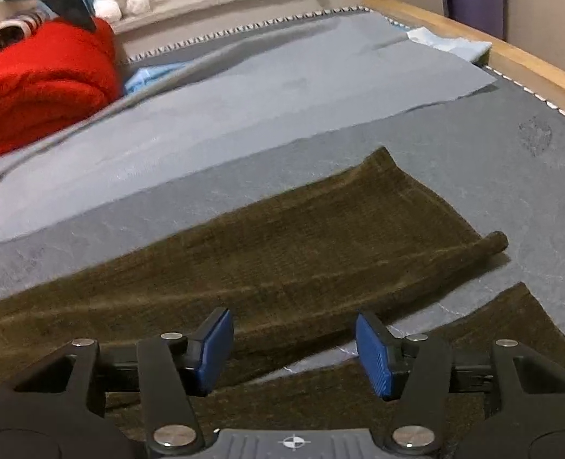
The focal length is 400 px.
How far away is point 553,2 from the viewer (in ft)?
2.667

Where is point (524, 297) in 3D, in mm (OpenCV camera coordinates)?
(217, 62, 315)

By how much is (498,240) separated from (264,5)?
1165 millimetres

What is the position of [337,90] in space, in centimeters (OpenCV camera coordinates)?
(10.3, -26.2, 73.0)

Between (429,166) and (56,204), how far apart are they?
1.941 feet

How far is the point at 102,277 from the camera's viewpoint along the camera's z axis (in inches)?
17.79

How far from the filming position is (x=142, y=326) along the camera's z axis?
1.243 ft

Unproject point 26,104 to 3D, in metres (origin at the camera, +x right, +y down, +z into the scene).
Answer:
(-0.557, -0.270, 0.722)

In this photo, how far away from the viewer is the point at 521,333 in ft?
0.969

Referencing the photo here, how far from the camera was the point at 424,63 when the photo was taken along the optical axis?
75.6 centimetres

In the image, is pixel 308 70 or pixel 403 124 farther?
pixel 308 70

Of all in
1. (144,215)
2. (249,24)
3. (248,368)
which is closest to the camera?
(248,368)

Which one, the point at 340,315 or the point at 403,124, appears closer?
the point at 340,315

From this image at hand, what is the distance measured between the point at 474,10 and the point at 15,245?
131.5 centimetres

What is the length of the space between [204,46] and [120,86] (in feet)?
1.294

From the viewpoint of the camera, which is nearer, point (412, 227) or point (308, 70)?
point (412, 227)

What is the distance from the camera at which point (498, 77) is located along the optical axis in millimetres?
684

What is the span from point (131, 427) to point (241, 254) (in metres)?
0.222

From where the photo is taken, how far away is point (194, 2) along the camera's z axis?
115.5 centimetres

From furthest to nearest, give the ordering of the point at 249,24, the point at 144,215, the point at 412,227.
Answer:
the point at 249,24, the point at 144,215, the point at 412,227

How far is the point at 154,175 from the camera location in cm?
61.6

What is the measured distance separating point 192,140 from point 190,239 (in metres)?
0.268

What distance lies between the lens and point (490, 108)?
0.607 metres
